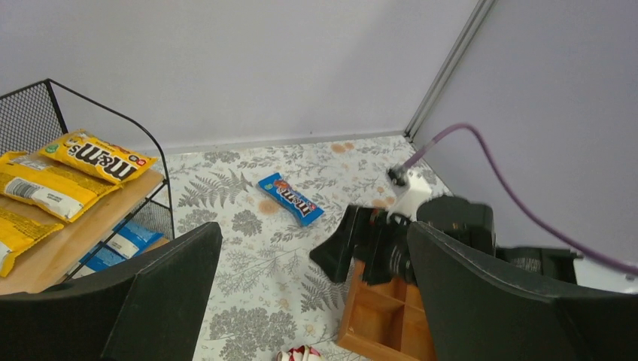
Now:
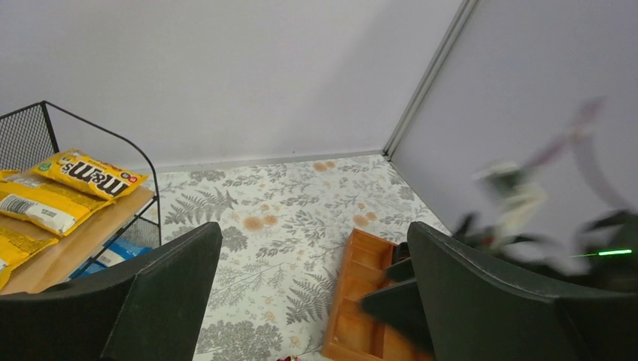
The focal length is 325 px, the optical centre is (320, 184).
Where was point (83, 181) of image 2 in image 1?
[90, 164]
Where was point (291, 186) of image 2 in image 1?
[308, 168]
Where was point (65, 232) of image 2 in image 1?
[71, 217]
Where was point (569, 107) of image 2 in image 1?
[618, 84]
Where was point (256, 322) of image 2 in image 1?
[270, 309]
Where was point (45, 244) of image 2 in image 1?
[50, 230]
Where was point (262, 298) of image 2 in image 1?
[277, 285]
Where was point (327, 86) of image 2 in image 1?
[347, 62]
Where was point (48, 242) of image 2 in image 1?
[53, 228]
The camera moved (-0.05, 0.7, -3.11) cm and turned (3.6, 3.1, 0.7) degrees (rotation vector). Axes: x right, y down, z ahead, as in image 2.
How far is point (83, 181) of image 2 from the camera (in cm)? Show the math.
Match in image 1: (90, 164)
Lens distortion: small
Without the rotation = (90, 164) rotated by (-3.6, -3.1, -0.7) degrees = (63, 187)
Shift in x = 63 - 83 = -20 px
Pixels from centre = 63 - 320 = -257 px
Depth = (focal length · move right - pixels from centre · move ahead) / shift = (325 · (-0.05) - (-257) · (-3.11)) / (-20) = (-16.25 - 799.27) / (-20) = -815.52 / (-20) = 40.8 cm
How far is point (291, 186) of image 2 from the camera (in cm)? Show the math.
Match in image 1: (308, 168)
Lens distortion: small
Without the rotation = (308, 168) rotated by (-3.6, -3.1, -0.7) degrees = (290, 189)
Shift in y = 189 - 186 = 3 px, too small to triangulate
Depth by eye ≈ 80.8 cm
